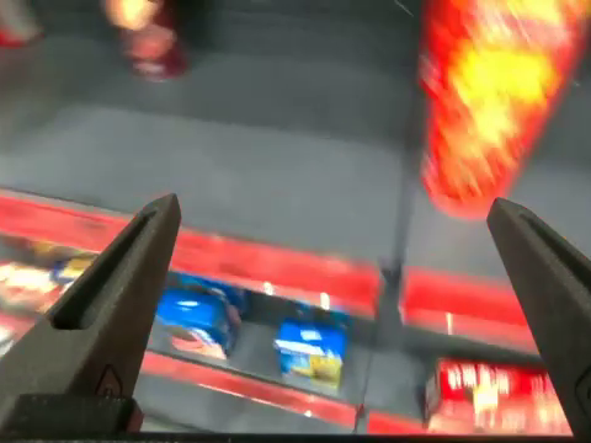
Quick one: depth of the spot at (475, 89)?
About 0.277 m.

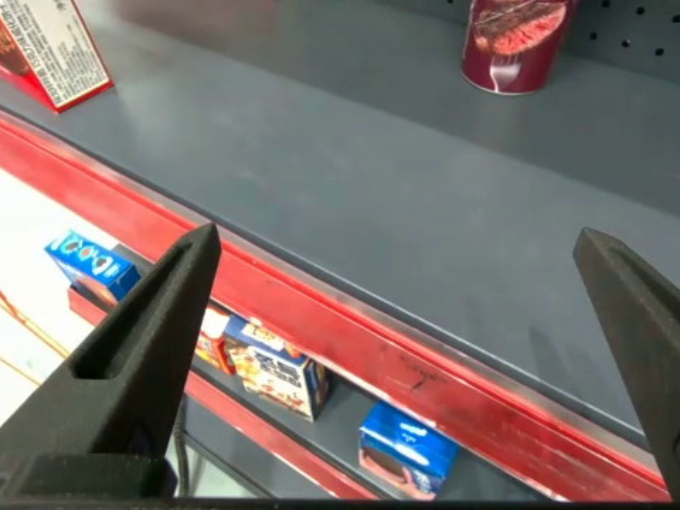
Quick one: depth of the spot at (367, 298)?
About 0.255 m.

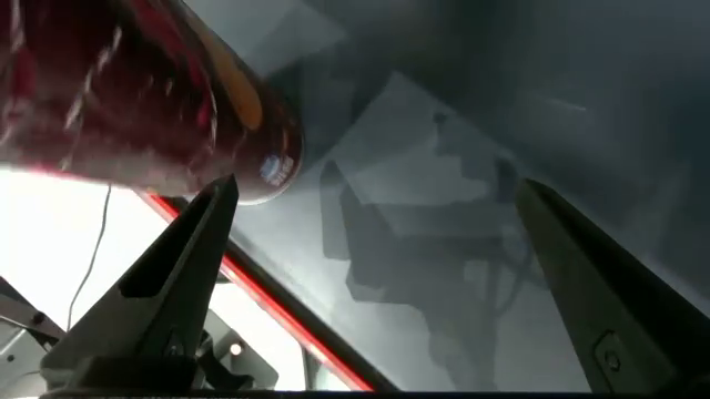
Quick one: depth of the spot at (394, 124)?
About 0.223 m.

